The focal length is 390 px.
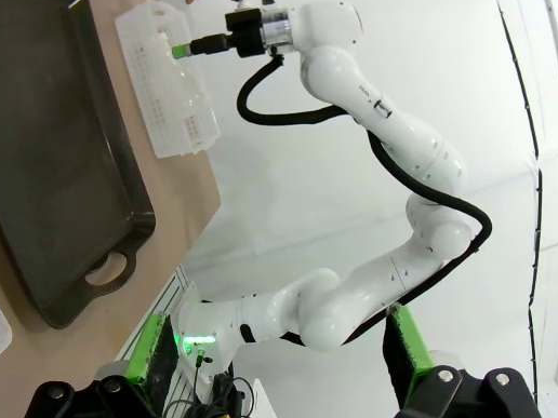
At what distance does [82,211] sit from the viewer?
0.424m

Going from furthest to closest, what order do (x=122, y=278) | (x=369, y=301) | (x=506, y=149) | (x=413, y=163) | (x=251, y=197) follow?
(x=251, y=197), (x=506, y=149), (x=369, y=301), (x=413, y=163), (x=122, y=278)

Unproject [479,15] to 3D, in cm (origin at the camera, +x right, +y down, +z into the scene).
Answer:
(81.5, -77.1, 130.9)

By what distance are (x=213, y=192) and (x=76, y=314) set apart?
63.0 centimetres

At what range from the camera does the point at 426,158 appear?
67.1cm

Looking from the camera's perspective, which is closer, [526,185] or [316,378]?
[526,185]

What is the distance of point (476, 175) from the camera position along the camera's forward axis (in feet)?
5.145

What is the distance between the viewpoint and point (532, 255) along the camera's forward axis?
166.5cm

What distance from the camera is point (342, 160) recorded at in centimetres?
171.2

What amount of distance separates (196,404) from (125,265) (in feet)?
1.919

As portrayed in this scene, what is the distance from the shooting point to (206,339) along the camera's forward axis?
90.1 cm

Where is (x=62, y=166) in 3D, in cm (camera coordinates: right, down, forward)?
(-24.7, -4.7, 40.1)

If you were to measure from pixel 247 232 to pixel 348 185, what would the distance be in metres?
0.537

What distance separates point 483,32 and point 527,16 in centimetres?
23.8

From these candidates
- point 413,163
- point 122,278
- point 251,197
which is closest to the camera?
point 122,278

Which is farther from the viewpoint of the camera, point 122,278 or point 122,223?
point 122,223

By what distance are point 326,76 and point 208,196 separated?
41.8 centimetres

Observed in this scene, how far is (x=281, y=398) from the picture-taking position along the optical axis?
2061 mm

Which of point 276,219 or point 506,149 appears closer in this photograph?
point 506,149

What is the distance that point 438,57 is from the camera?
1402 millimetres

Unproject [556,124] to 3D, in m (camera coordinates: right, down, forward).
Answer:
(1.242, -0.366, 1.425)

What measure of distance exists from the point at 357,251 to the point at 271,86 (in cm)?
87.8

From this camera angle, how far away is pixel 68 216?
0.397 meters
